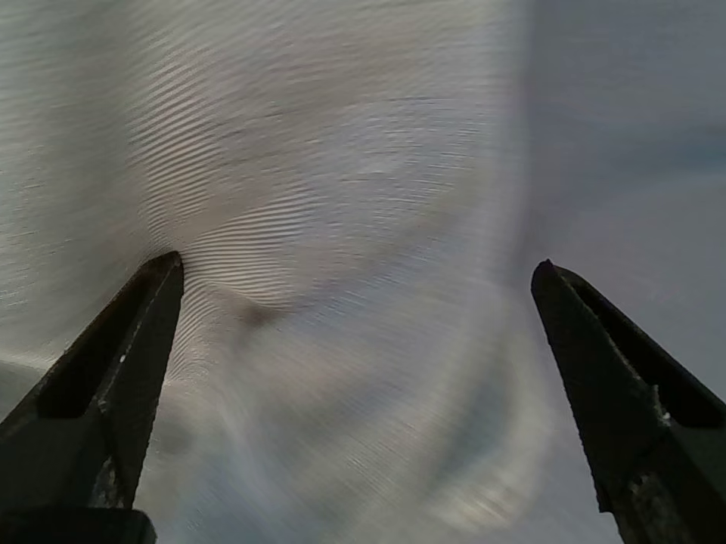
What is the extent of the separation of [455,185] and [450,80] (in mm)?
24

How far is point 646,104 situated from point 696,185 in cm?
2.5

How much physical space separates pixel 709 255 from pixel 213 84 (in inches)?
5.08

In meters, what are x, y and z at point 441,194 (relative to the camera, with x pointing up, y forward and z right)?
(0.018, 0.117, 0.018)

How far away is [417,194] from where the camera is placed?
11.6 cm

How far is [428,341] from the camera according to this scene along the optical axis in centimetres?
13.3

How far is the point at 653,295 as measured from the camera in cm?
13.5

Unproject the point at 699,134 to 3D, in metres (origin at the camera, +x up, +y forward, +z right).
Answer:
(0.032, 0.120, 0.078)

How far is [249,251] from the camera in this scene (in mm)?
115

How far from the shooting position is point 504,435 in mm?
147

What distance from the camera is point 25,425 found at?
63mm

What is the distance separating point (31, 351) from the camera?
0.12 meters

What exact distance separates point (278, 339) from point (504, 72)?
0.08 metres

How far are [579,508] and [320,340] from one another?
9.9 centimetres

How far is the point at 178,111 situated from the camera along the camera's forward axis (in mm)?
101

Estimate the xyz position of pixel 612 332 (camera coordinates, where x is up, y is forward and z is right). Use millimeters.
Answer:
(-11, 88, 43)

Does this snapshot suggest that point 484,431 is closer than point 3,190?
No

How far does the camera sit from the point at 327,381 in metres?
0.13

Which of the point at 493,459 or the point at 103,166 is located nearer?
the point at 103,166

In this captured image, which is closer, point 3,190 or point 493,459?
point 3,190

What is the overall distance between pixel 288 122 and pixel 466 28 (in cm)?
4.2
